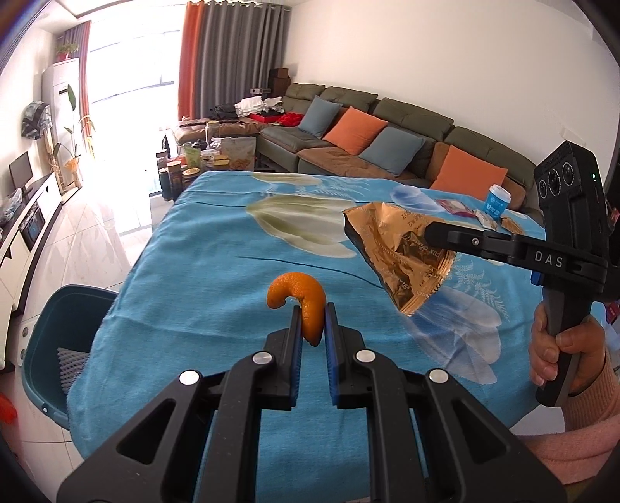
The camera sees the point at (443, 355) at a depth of 16.6 centimeters.
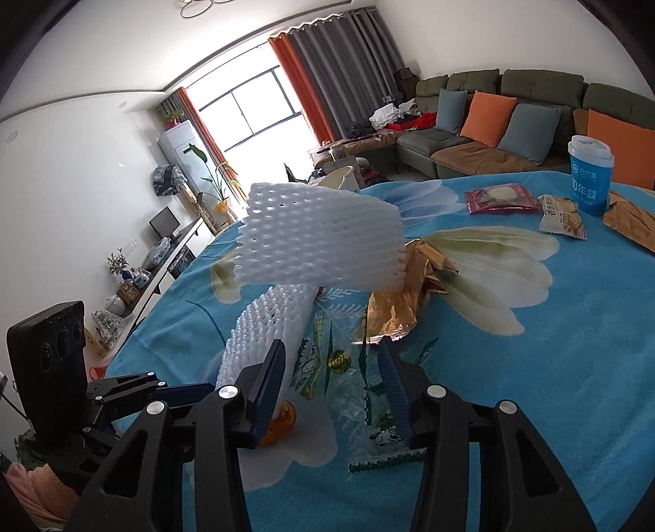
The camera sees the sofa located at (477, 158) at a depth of 101.8 centimeters.
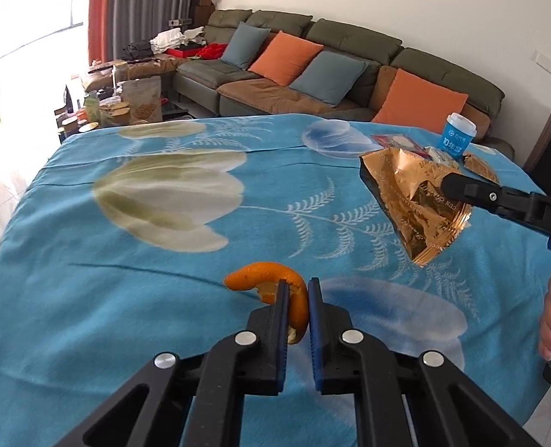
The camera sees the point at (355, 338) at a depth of 7.4 centimeters.
